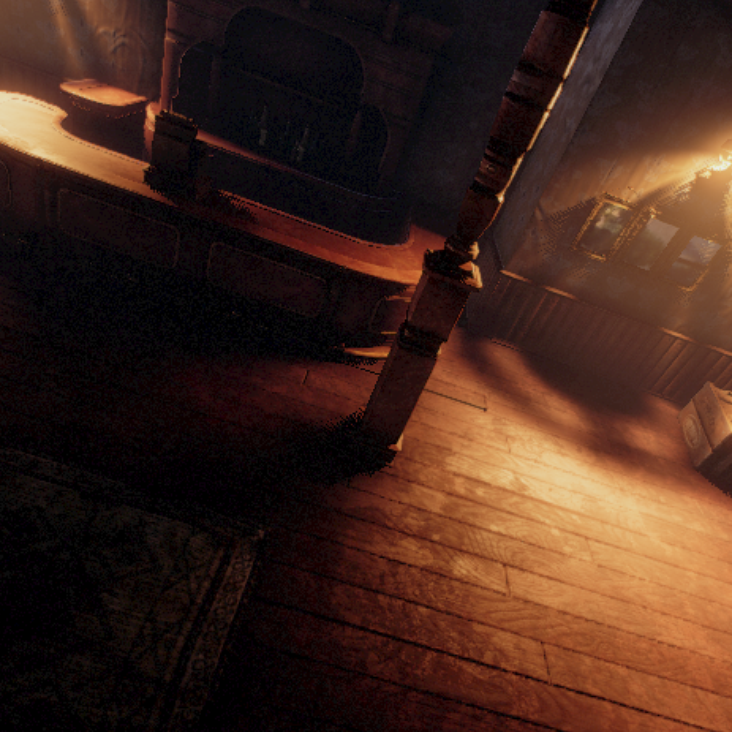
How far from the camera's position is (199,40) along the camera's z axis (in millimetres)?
5756

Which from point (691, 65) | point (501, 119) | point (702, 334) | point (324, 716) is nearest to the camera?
point (324, 716)

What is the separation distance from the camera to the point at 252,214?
4.63 m

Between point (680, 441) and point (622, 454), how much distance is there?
115cm

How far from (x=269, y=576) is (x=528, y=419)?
3210mm

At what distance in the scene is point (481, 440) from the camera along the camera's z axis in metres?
4.64

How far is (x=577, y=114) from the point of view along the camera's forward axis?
5152 mm

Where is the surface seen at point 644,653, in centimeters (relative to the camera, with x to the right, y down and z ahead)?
(184, 191, 335)

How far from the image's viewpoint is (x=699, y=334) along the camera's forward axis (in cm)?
608

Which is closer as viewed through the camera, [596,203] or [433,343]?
[433,343]

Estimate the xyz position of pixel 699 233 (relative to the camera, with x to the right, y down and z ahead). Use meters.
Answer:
(3.57, -1.42, 5.40)

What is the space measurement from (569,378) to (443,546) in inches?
137

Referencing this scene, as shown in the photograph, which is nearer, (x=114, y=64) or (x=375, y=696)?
(x=375, y=696)

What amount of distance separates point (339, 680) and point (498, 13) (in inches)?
258

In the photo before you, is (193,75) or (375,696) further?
(193,75)

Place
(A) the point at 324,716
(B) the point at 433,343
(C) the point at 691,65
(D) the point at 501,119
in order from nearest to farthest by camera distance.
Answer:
(A) the point at 324,716 < (D) the point at 501,119 < (B) the point at 433,343 < (C) the point at 691,65

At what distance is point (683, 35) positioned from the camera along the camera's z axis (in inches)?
179

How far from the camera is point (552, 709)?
2.86 m

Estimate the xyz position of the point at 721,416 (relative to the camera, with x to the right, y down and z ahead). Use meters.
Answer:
(3.78, 0.54, 5.37)

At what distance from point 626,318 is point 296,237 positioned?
4.07m

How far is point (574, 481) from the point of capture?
181 inches

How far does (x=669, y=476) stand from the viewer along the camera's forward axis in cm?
515

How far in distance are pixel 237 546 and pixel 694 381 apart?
602 centimetres
